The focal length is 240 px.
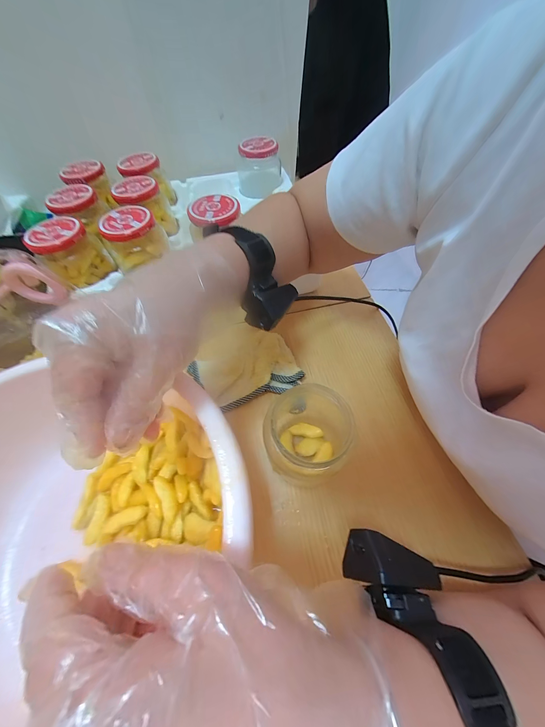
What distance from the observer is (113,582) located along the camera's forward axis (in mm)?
113

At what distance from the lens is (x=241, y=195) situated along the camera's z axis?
478 mm

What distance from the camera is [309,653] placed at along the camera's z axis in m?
0.096

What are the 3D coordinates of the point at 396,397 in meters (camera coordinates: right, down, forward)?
(0.169, 0.046, 0.327)

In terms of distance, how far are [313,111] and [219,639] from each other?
81.0cm

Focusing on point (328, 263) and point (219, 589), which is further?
point (328, 263)

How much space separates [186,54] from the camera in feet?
0.910

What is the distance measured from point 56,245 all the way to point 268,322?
30.3 centimetres

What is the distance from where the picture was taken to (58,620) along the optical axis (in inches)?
3.72

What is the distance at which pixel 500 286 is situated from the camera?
179 millimetres

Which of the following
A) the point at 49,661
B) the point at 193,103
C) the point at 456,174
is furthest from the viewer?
the point at 193,103

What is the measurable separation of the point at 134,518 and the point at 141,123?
2.090 feet

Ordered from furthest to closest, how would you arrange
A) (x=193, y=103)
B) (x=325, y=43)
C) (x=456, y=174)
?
(x=325, y=43) > (x=193, y=103) > (x=456, y=174)

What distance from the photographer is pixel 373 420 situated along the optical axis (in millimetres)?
317

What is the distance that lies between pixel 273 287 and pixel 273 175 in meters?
0.378

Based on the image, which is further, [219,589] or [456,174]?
[456,174]

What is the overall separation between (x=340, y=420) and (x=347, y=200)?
0.810 ft

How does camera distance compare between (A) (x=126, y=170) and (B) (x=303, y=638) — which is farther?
(A) (x=126, y=170)

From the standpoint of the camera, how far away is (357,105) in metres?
0.633

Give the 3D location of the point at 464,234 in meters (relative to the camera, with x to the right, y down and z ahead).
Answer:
(0.141, -0.095, 0.177)

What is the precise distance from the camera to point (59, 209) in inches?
14.10

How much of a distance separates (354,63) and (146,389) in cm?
85.5

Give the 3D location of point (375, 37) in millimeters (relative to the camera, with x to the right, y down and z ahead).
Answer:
(239, -756, 557)
